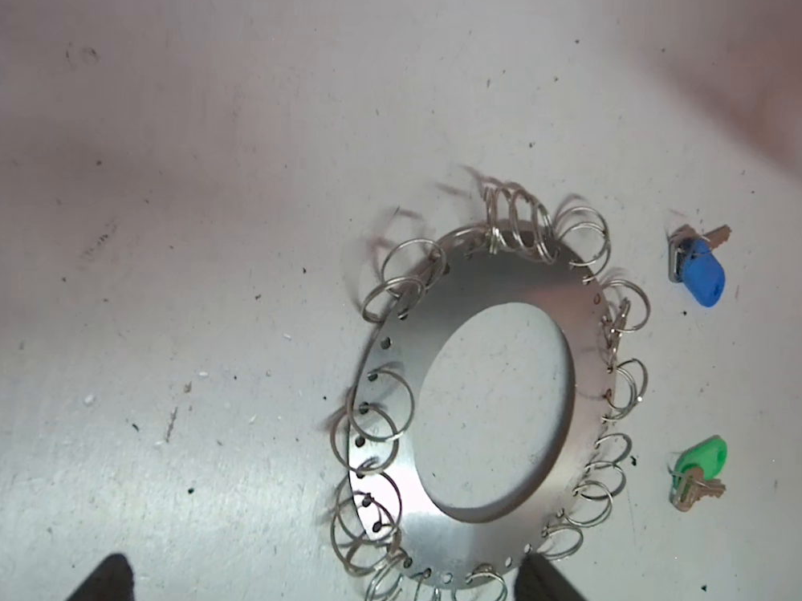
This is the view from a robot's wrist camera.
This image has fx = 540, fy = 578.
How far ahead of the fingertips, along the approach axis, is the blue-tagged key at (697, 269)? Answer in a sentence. Looking down the gripper's axis, the fingertips are behind the blue-tagged key at (697, 269) by 18.0cm.
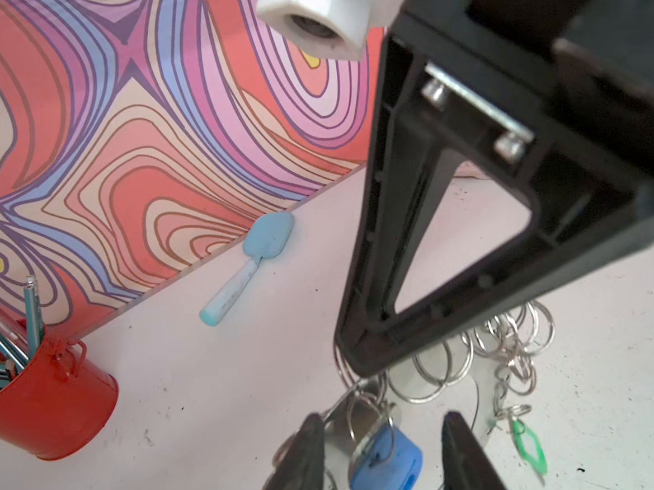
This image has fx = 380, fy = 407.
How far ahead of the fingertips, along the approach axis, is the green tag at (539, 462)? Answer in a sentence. Looking down the gripper's axis, the fingertips are behind the green tag at (539, 462) by 14.0cm.
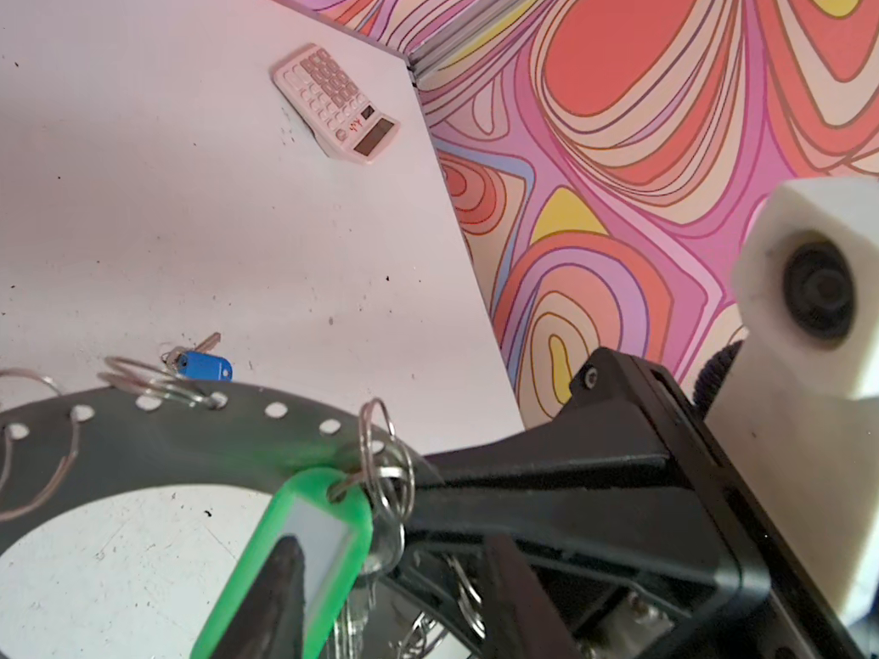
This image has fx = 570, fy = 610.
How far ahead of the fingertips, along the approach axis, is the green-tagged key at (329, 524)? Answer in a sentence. Looking down the gripper's axis, the fingertips are behind the green-tagged key at (329, 524) by 1.8cm.
